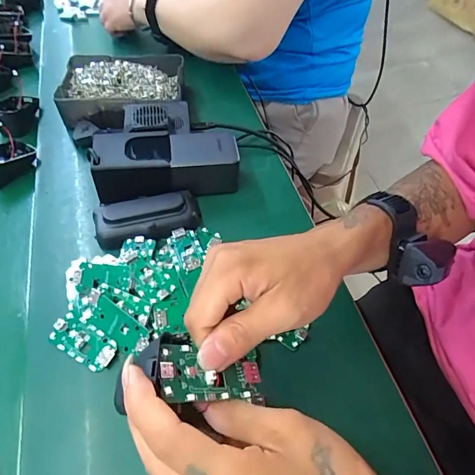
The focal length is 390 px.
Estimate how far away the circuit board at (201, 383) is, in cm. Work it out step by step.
Edges: (158, 374), (259, 374)
Actual size ≈ 5.8 cm
Size in the image = 259 - 158 = 101 px
Depth = focal length * actual size / size in the image = 390 * 5.8 / 101 = 22.4 cm
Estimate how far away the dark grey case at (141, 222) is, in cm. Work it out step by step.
Edges: (95, 230), (200, 210)
Actual size ≈ 11.3 cm
Size in the image = sqrt((200 - 95)^2 + (230 - 210)^2) = 107 px
Depth = focal length * actual size / size in the image = 390 * 11.3 / 107 = 41.2 cm
